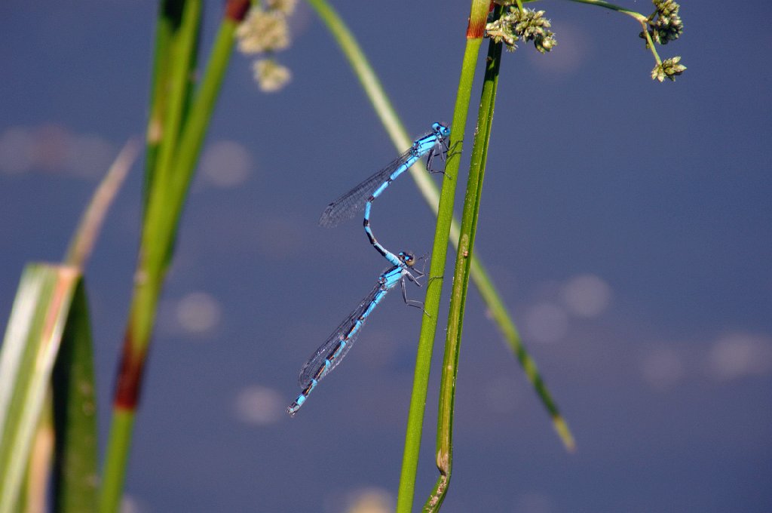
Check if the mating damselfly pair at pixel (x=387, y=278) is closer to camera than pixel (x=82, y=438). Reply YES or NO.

NO.

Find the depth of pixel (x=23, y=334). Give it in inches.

4.2 inches.

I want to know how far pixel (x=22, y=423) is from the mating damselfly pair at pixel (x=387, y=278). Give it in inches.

2.8 inches.

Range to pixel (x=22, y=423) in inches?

4.1 inches.

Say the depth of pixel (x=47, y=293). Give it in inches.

4.3 inches.

